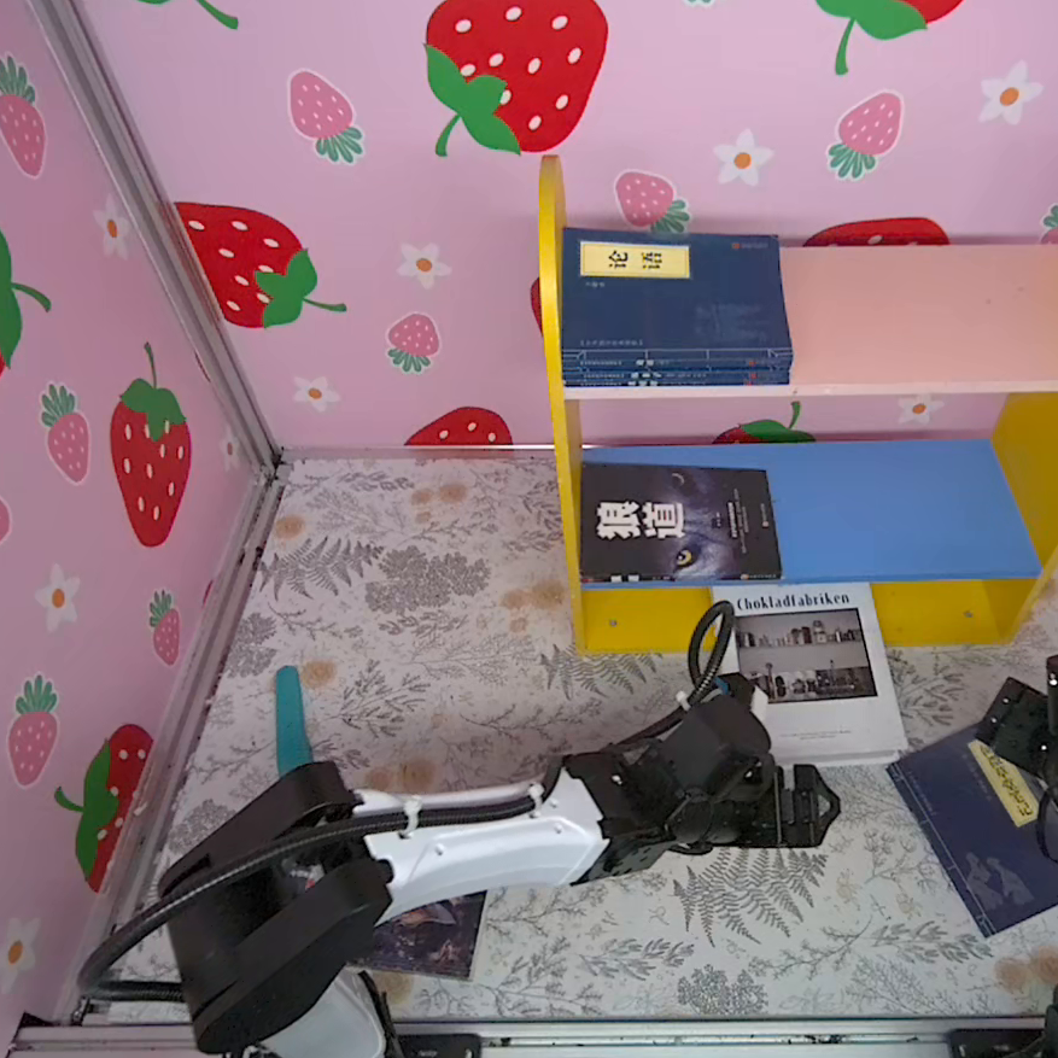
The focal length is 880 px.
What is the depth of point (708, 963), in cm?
81.8
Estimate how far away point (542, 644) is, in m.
1.048
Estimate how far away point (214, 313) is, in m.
1.091
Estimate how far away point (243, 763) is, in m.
0.952
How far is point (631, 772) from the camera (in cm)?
67.1
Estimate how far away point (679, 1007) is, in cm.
79.8
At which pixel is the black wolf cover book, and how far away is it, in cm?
(643, 522), 95.3 cm
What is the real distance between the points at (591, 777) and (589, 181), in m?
0.668
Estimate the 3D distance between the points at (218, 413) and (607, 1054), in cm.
92.0
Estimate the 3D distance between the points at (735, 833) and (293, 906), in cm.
38.7
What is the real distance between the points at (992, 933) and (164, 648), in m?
0.940
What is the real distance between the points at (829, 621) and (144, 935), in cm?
75.7
